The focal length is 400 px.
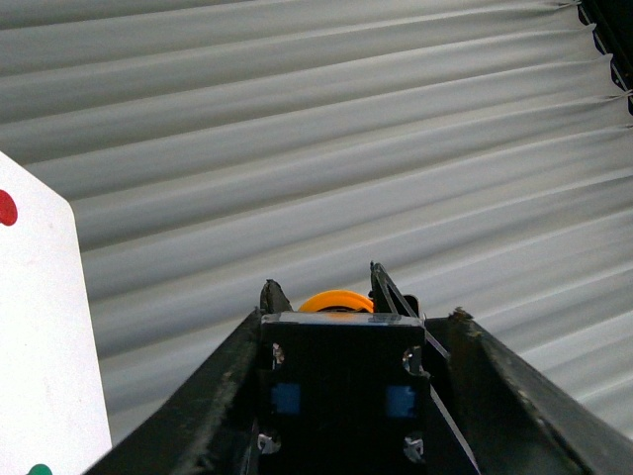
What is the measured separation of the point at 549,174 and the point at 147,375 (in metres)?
1.215

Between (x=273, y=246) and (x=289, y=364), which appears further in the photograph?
(x=273, y=246)

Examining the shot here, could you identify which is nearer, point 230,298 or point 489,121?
point 230,298

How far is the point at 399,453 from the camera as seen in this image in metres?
0.086

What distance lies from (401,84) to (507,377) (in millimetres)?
1209

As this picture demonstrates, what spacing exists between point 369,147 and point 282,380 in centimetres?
104.9

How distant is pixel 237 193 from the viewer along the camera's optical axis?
39.58 inches

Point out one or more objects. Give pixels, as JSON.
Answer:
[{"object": "orange-yellow cap", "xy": [336, 300]}]

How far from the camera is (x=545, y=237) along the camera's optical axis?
1.126 metres

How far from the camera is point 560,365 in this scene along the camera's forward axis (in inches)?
41.58

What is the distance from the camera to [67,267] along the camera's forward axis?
2.674 ft

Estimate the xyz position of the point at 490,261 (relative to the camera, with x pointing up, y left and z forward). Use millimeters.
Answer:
(-49, -474, 1073)

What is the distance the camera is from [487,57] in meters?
1.221

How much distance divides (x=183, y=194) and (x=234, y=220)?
0.141 meters

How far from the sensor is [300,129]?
1.061m

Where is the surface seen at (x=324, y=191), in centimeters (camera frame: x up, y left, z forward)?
(14.0, -2.3, 106.1)

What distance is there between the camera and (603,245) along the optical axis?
1.154 m
